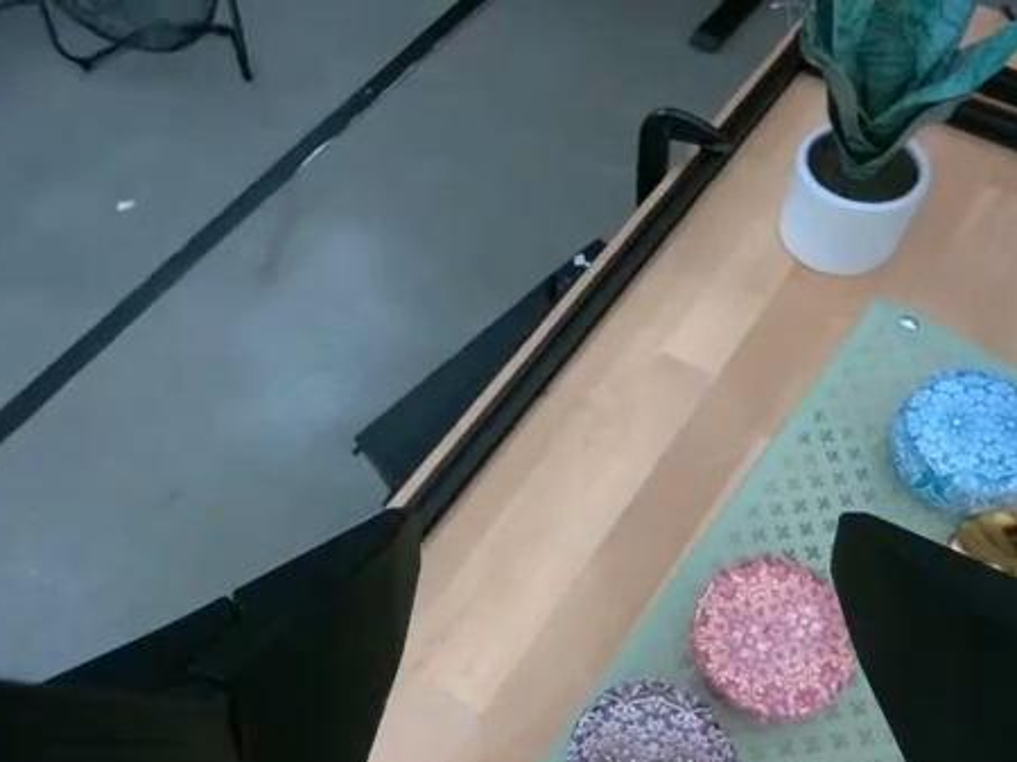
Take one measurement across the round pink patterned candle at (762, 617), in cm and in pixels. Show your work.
True size ≈ 6.2 cm
Opposite edges: (743, 560), (796, 719)
Size in the image = sqrt((796 - 743)^2 + (719 - 560)^2) = 168 px
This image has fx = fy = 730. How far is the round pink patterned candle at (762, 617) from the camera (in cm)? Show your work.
Distance from the camera = focal length * true size / size in the image = 730 * 6.2 / 168 = 26.9 cm
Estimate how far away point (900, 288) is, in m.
0.583
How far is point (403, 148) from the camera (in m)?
1.924
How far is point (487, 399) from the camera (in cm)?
53.8
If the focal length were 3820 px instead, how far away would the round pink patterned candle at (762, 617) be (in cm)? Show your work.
Distance from the camera = focal length * true size / size in the image = 3820 * 6.2 / 168 = 141.0 cm
